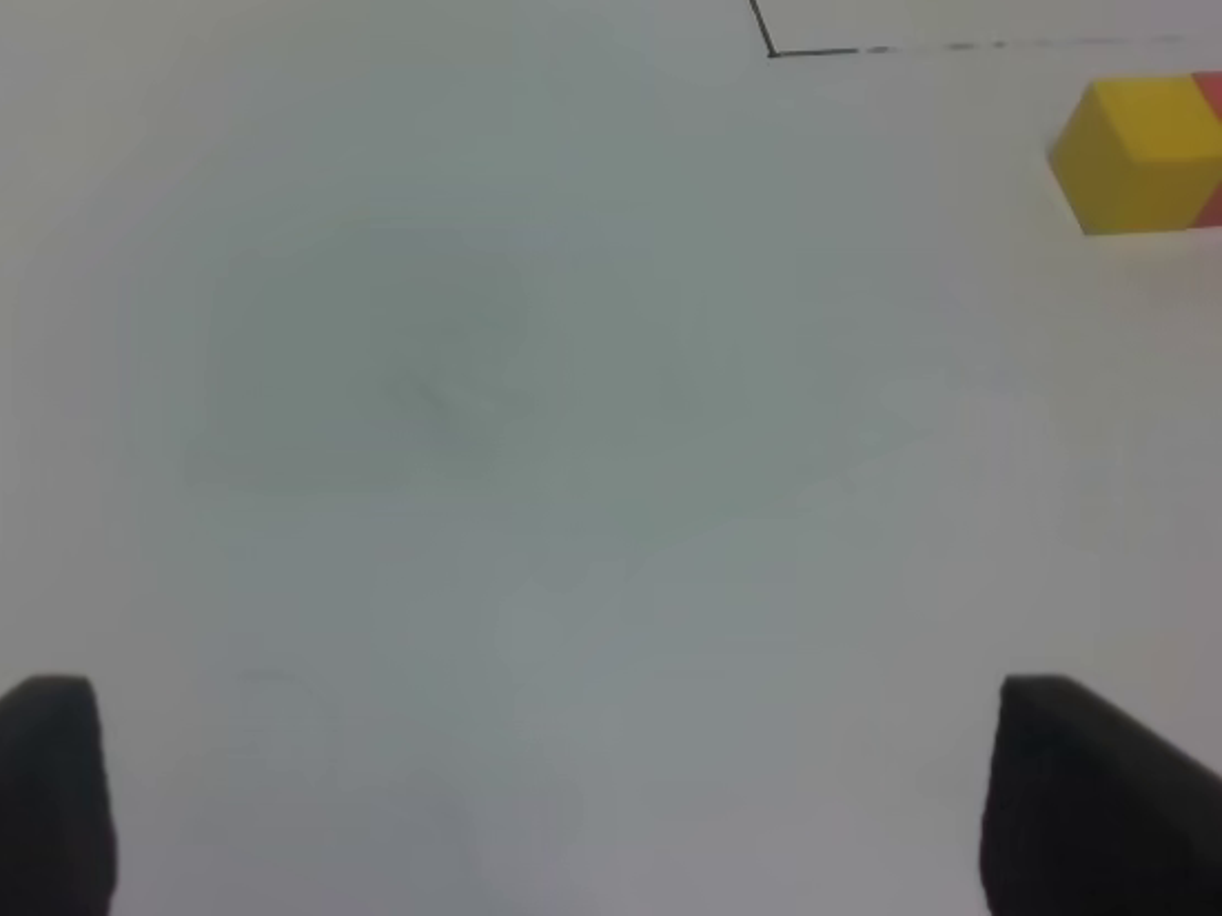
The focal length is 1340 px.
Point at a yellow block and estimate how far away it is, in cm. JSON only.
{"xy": [1136, 160], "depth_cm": 46.1}
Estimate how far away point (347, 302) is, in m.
0.459
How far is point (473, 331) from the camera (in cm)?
45.3
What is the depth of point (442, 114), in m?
0.512
